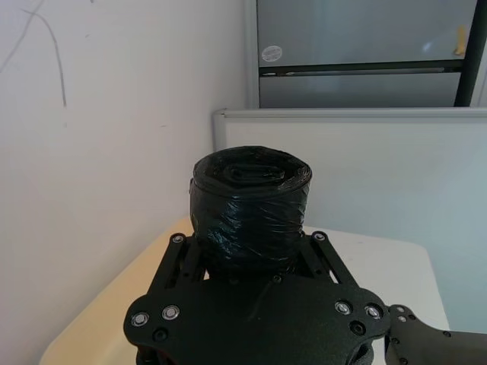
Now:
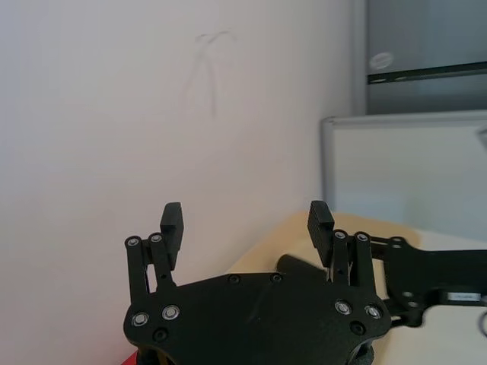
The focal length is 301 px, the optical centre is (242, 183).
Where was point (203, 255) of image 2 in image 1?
[99, 255]
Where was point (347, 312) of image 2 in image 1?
on the gripper
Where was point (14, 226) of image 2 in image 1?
out of view
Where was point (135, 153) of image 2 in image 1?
out of view
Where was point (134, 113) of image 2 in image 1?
out of view
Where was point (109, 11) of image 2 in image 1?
out of view
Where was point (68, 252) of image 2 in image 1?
out of view
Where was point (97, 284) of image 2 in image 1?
out of view
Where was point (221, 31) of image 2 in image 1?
out of view
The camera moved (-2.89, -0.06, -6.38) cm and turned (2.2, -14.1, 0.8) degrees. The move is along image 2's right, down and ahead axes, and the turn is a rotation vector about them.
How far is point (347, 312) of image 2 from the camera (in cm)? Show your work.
In image 1: it moves with the camera, so can't triangulate
Depth by eye ≈ 11.0 cm
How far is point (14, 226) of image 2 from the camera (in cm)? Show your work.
In image 1: out of view, so can't triangulate
Depth by eye ≈ 30.3 cm
